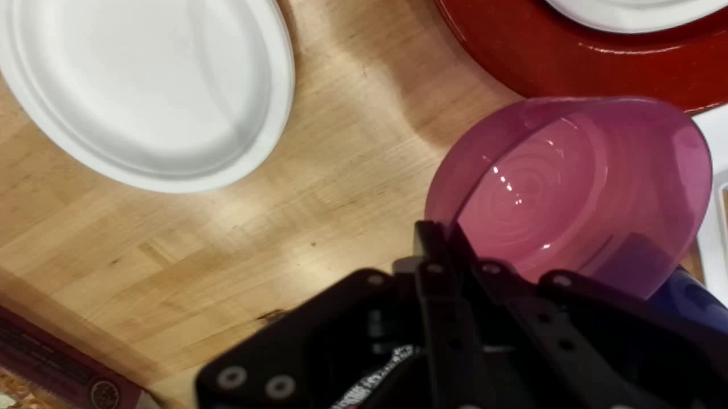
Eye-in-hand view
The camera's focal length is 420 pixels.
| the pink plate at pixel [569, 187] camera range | 20.1 centimetres. |
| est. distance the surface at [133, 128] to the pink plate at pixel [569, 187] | 24.0 centimetres. |
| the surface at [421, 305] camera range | 10.1 centimetres. |
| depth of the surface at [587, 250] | 20.6 centimetres. |
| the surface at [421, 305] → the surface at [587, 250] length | 14.2 centimetres. |
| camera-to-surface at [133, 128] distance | 24.3 centimetres. |
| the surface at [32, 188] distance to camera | 28.1 centimetres. |
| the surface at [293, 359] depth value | 8.8 centimetres. |
